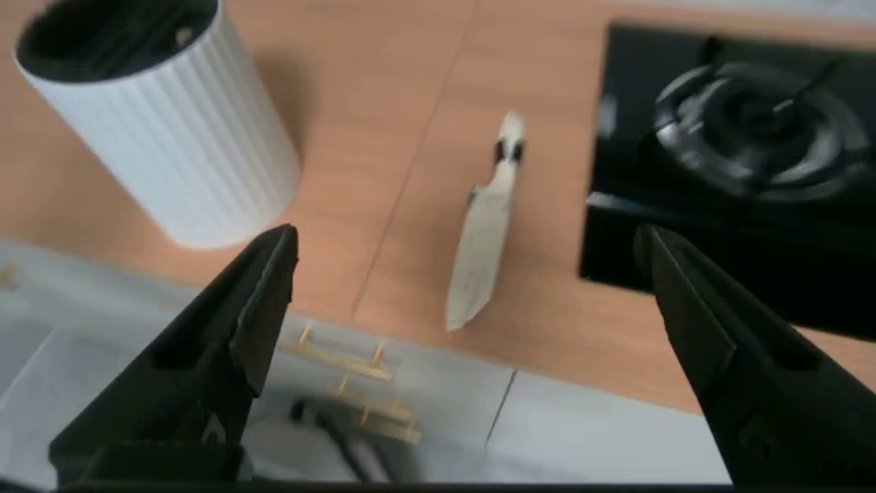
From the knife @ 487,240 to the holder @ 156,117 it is 0.29 m.
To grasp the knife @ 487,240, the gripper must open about 0.05 m.
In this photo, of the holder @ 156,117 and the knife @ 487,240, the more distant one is the knife.
